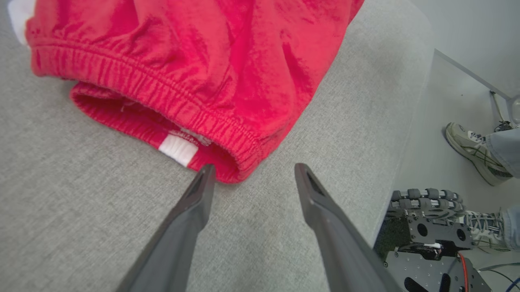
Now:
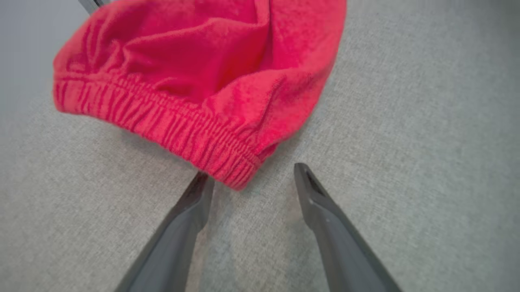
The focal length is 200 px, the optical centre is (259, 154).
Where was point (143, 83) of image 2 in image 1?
moved
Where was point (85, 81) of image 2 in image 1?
moved
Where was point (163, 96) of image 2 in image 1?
moved
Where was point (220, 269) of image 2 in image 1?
out of view
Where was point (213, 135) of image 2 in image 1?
moved
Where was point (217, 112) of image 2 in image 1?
moved
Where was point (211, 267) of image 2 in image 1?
out of view
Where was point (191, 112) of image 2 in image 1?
moved
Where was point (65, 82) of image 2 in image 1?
moved
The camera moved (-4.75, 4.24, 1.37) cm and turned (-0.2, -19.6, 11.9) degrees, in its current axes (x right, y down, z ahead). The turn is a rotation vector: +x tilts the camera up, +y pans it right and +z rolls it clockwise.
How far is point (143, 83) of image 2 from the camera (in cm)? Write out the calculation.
Match in image 1: it moved, so can't triangulate
Estimated depth ≈ 8.0 cm
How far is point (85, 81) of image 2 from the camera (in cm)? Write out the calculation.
Match in image 1: it moved, so can't triangulate
Estimated depth ≈ 7.9 cm
